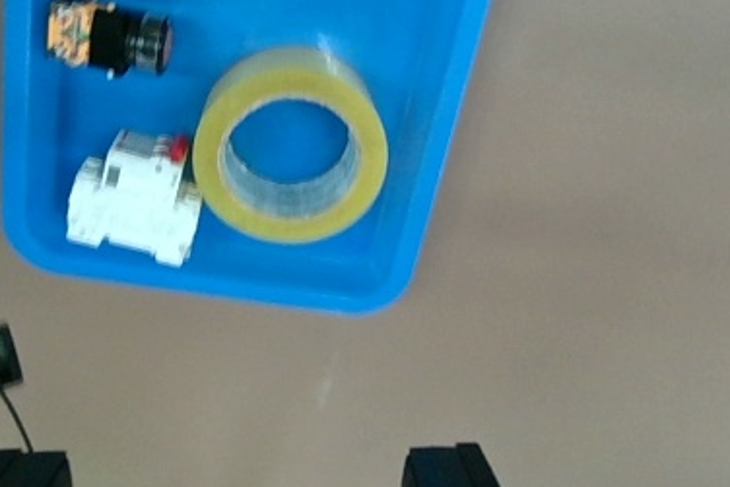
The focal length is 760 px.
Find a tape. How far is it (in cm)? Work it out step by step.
Location: (311, 210)
Edges: (201, 188), (373, 108)
Size in the image = sqrt((373 - 201)^2 + (188 - 108)^2) = 190 px
True size: about 11.0 cm
Depth = focal length * true size / size in the image = 760 * 11.0 / 190 = 44.0 cm
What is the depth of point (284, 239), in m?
0.461
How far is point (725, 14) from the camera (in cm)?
45.3
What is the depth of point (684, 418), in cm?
59.7
